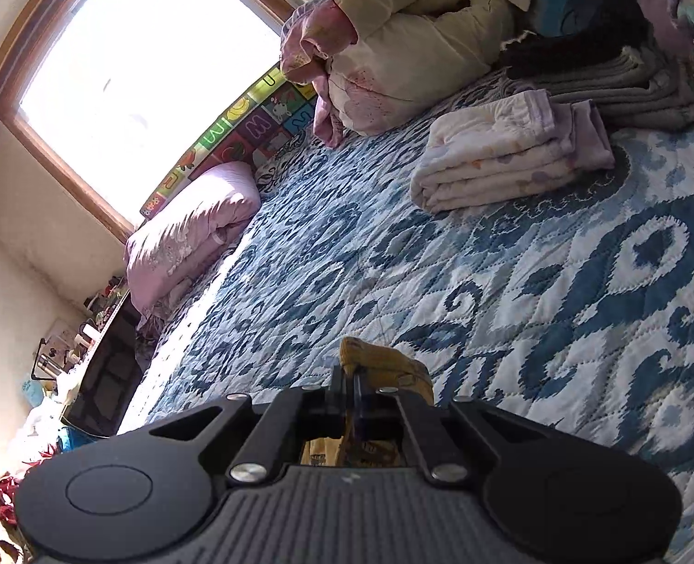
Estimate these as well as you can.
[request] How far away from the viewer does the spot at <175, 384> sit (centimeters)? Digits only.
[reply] 70.2
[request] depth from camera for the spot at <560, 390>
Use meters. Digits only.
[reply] 0.185
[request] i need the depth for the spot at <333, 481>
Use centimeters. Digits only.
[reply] 5.3
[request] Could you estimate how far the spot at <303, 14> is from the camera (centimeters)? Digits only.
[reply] 57.3
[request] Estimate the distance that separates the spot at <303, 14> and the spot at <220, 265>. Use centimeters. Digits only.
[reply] 81.4
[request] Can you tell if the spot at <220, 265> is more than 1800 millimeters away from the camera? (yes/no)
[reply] no
